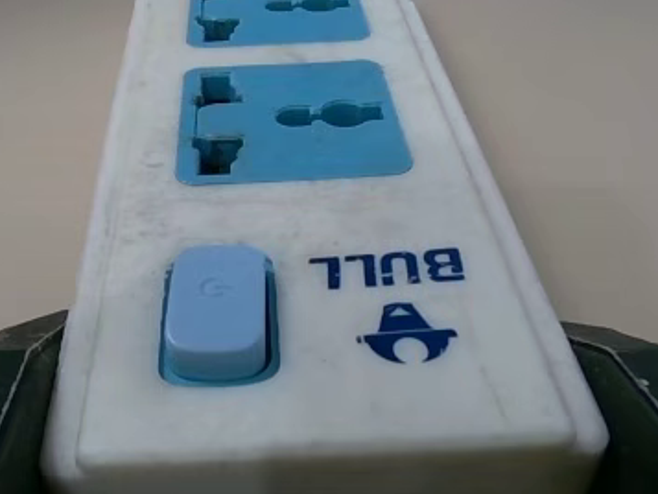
**i need the depth for point 281,347
Give it in inches.**
3.0 in.

**Depth-wise, which is further back, point 225,43 or point 111,371?**
Point 225,43.

**Find the depth of point 61,389. Give it in inches.**
2.8 in.

**What depth does the camera see point 131,286 at, in inches?**
3.2 in.

